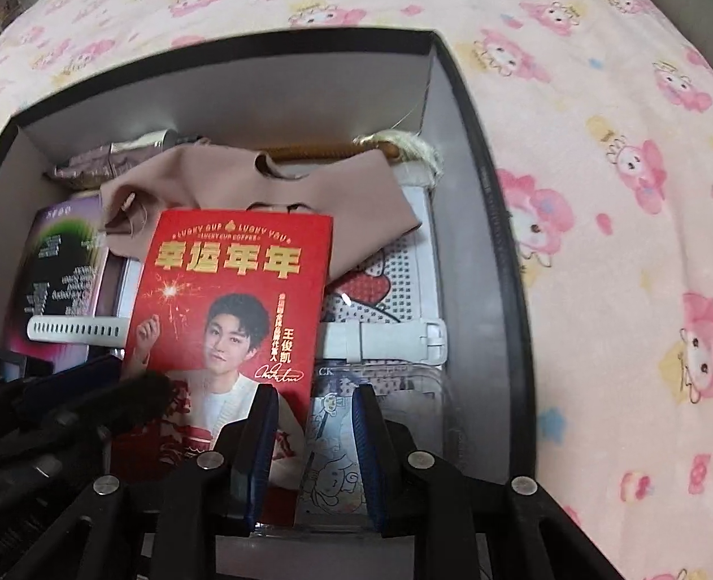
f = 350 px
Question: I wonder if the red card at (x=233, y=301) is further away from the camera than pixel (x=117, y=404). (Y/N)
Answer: Y

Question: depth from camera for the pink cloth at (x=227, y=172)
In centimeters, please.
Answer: 16

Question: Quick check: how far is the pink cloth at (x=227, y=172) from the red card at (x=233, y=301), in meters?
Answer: 0.07

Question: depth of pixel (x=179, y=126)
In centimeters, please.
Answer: 19

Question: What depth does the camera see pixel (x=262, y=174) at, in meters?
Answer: 0.17

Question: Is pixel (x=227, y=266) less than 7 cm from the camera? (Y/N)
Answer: N

